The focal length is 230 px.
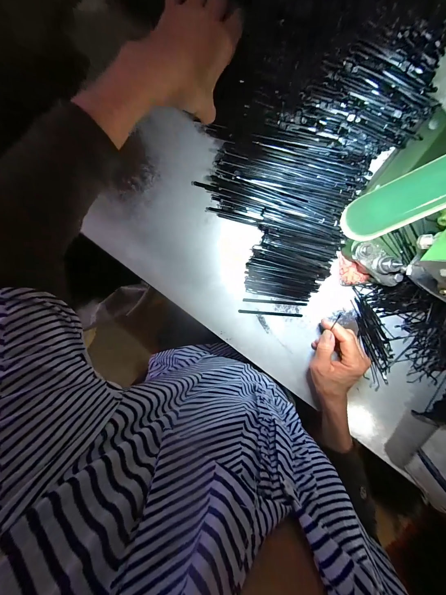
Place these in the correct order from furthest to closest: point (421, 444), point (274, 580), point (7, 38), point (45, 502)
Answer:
point (421, 444)
point (7, 38)
point (274, 580)
point (45, 502)

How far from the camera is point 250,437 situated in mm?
222

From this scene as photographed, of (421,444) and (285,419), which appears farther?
(421,444)

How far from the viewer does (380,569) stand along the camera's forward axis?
0.202 metres

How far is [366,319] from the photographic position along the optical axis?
0.368 m

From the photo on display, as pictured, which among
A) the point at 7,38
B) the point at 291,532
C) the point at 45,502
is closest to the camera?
the point at 45,502

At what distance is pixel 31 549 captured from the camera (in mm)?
105

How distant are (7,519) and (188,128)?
387 mm

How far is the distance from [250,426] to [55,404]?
0.566 feet

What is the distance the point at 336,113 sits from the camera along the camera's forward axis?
0.920ft

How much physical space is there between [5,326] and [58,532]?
0.119 metres

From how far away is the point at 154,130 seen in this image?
1.004 feet

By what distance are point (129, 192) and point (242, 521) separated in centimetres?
36.1

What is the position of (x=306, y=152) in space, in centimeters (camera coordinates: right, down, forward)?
(10.7, -18.7, 29.6)

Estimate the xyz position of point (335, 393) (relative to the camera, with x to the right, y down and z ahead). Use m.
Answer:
(0.162, 0.138, 0.329)

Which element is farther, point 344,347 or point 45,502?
point 344,347

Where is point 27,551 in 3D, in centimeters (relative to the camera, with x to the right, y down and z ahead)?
(-8.8, 11.5, 10.4)

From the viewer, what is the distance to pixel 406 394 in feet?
1.303

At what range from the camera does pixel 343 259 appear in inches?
13.75

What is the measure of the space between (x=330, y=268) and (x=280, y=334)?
0.411 feet

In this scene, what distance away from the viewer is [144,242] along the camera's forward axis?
0.330 metres
